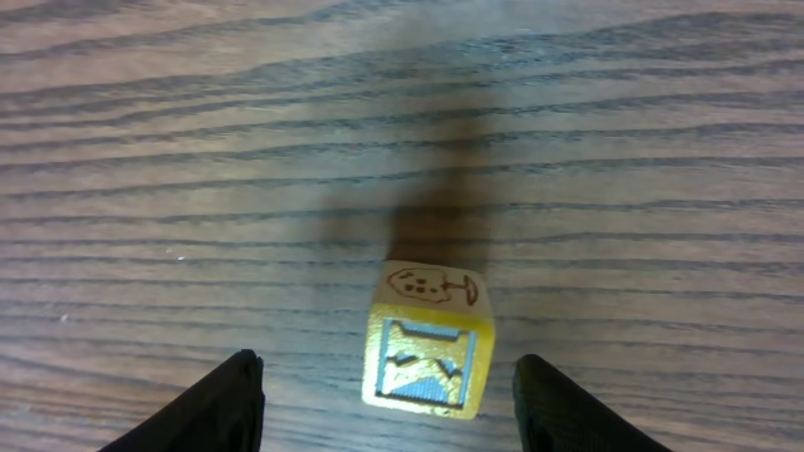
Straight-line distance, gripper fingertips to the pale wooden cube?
0.6 inches.
